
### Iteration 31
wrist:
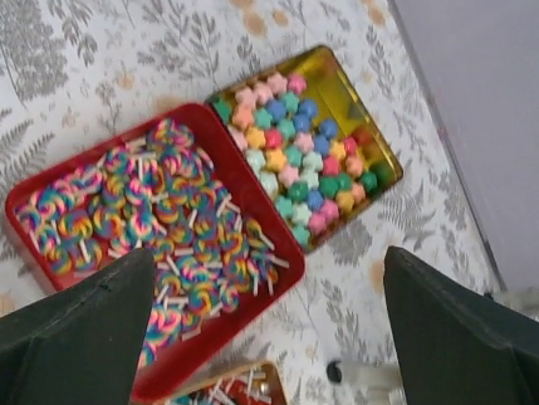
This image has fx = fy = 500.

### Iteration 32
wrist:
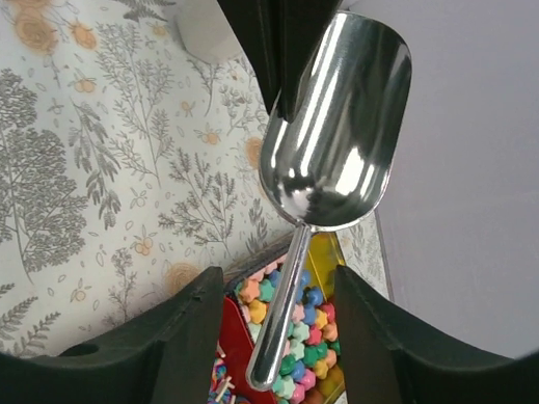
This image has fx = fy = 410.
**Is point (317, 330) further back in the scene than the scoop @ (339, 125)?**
Yes.

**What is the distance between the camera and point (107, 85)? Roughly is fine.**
Its depth is about 14 in.

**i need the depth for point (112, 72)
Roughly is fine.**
Looks like 15 in.

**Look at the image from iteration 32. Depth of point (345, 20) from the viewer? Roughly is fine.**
Close to 7 in.

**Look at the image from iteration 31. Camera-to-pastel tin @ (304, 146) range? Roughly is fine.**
I'd estimate 20 in.

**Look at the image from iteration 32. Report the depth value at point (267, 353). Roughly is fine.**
It's roughly 6 in from the lens.

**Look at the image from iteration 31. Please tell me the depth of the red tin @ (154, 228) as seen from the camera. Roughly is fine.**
The camera is 17 in from the red tin @ (154, 228).

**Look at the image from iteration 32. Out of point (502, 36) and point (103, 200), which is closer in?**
I'd say point (103, 200).

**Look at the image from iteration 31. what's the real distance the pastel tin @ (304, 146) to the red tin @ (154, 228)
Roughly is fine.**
They're about 7 in apart.

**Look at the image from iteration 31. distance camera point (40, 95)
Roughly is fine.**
Somewhere near 16 in.

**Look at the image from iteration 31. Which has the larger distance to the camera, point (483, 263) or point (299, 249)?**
Point (483, 263).

